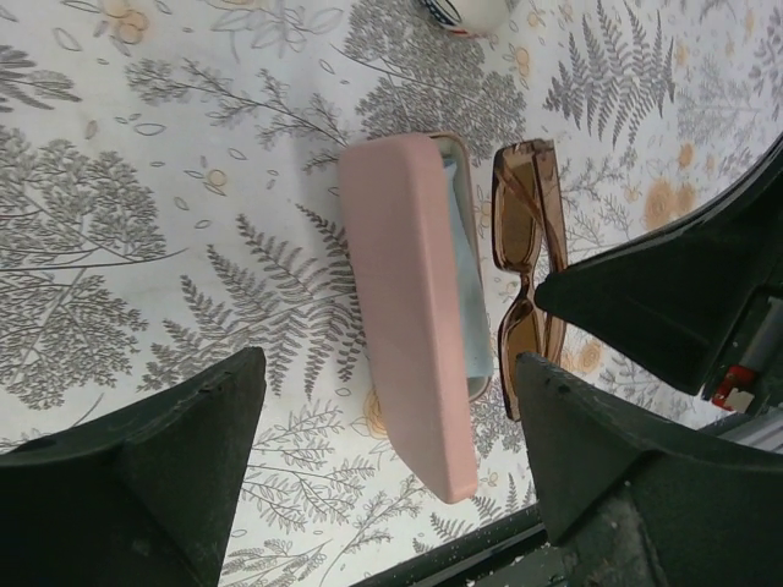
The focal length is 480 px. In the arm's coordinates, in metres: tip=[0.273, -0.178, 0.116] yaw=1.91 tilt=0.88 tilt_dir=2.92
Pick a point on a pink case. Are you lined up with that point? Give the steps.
Pink case: at (393, 177)
Going straight down, the gripper lands at: (274, 307)
Offset right in the picture: about 0.022 m
Offset up in the picture: about 0.059 m
Picture right, in the arm's axes = (cos(yaw), sin(yaw)) = (cos(1.91), sin(1.91)) = (-0.333, 0.943)
Picture up, in the arm's axes = (-sin(yaw), cos(yaw)) = (-0.943, -0.333)
Move = offset right * picture right + offset up * picture up = 0.022 * (-0.333, 0.943) + 0.059 * (-0.943, -0.333) = (-0.063, 0.001) m
Goal = tip + move = (0.273, -0.178) + (-0.063, 0.001) = (0.210, -0.177) m
Length of the move = sqrt((-0.063)^2 + 0.001^2) = 0.063 m
Lined up (within 0.02 m)? 0.063 >= 0.02, so no
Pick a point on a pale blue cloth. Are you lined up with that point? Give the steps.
Pale blue cloth: at (477, 343)
Going straight down, the gripper lands at: (274, 307)
Offset right in the picture: about 0.129 m
Offset up in the picture: about -0.032 m
Picture right, in the arm's axes = (cos(yaw), sin(yaw)) = (cos(1.91), sin(1.91)) = (-0.333, 0.943)
Picture up, in the arm's axes = (-sin(yaw), cos(yaw)) = (-0.943, -0.333)
Move = offset right * picture right + offset up * picture up = 0.129 * (-0.333, 0.943) + (-0.032) * (-0.943, -0.333) = (-0.013, 0.132) m
Goal = tip + move = (0.273, -0.178) + (-0.013, 0.132) = (0.260, -0.046) m
Length of the move = sqrt((-0.013)^2 + 0.132^2) = 0.133 m
Lined up (within 0.02 m)? 0.133 >= 0.02, so no
